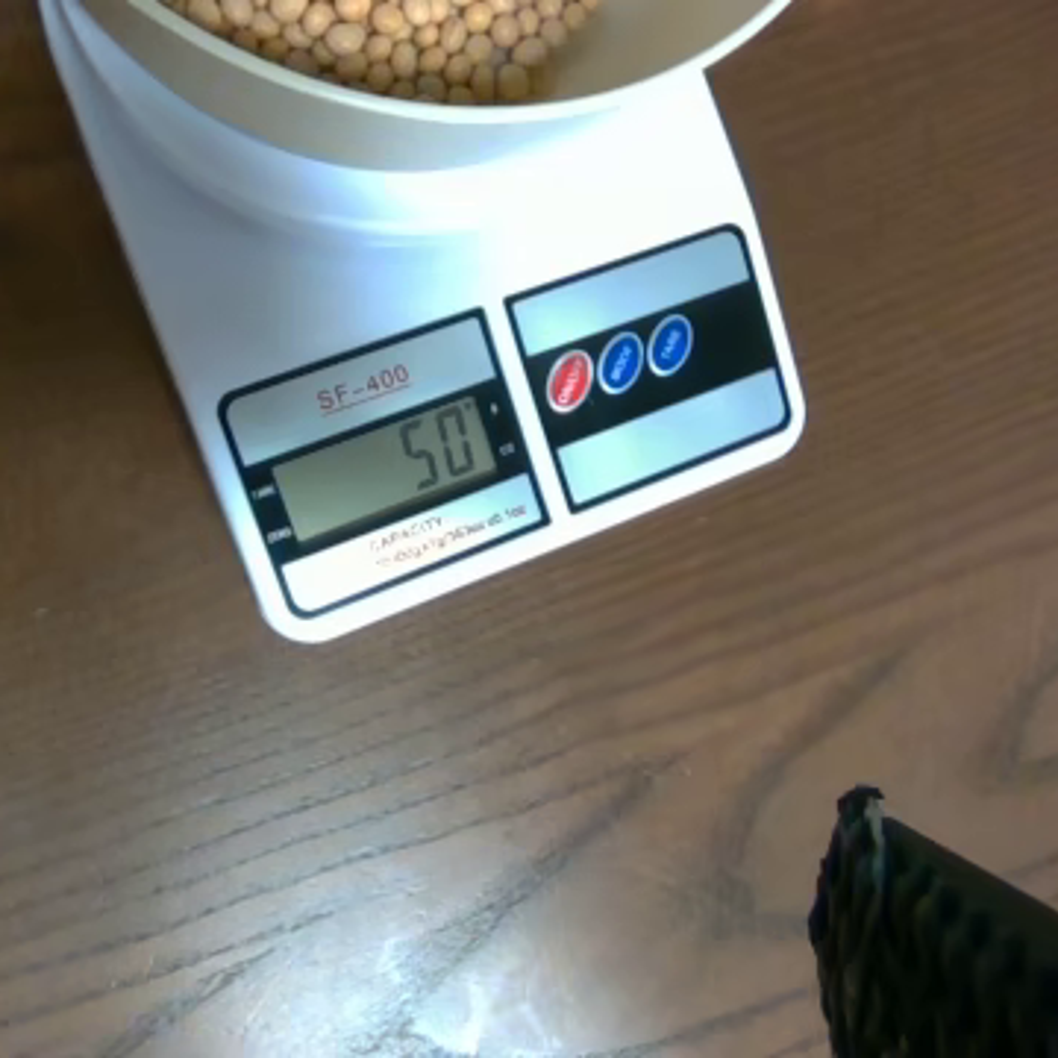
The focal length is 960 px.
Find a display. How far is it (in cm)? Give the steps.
Position in the image: (407, 459)
Endpoints: (286, 503), (483, 434)
Span in the image = √((483 − 286)² + (503 − 434)²) = 209 px
True span ≈ 5.0 cm
Depth = focal length × true span ÷ span in the image = 960 × 5.0 ÷ 209 = 23.0 cm
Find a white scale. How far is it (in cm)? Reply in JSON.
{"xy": [480, 342], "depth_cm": 22.8}
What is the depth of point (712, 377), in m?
0.243
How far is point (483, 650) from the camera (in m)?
0.247
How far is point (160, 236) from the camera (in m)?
0.212
